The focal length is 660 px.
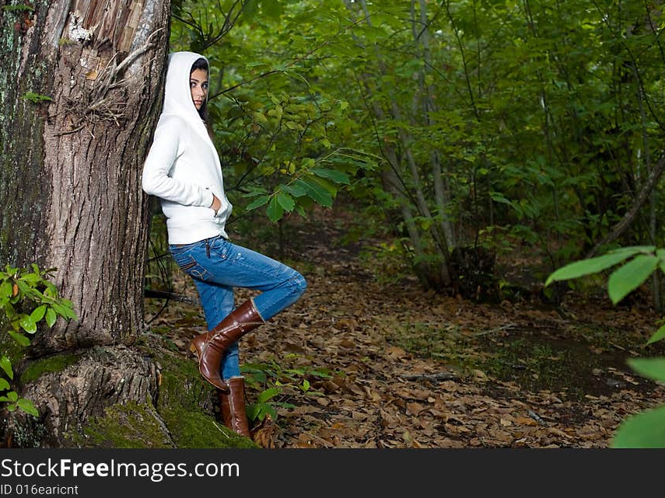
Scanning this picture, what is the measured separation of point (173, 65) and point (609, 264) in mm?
2615

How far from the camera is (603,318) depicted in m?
8.13

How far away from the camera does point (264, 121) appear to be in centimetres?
430

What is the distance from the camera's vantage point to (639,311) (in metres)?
8.61

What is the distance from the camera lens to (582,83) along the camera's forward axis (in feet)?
26.3

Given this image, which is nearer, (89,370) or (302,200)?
(89,370)

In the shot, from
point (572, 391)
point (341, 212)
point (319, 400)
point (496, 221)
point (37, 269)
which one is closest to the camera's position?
point (37, 269)

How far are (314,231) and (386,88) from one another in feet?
18.5

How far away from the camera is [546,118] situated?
767 cm

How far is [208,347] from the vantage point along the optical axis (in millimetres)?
3251

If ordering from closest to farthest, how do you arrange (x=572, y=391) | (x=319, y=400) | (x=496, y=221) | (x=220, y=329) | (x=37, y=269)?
(x=37, y=269) → (x=220, y=329) → (x=319, y=400) → (x=572, y=391) → (x=496, y=221)

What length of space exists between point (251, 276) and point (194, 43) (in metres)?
1.94

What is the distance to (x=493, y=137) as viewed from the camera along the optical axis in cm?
758

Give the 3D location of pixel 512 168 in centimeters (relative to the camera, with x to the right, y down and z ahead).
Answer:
(189, -84, 687)

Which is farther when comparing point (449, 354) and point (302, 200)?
point (449, 354)

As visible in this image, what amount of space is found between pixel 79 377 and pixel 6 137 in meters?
1.09

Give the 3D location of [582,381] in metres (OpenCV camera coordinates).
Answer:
(2.17, 1.15, 5.71)

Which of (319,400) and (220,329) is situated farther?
(319,400)

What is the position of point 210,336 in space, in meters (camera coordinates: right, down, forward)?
(-0.61, 0.44, 3.27)

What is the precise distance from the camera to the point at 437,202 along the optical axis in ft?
27.8

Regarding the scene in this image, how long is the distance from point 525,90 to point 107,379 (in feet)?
19.9

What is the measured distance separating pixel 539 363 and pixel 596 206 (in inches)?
147

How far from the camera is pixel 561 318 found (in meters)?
7.94
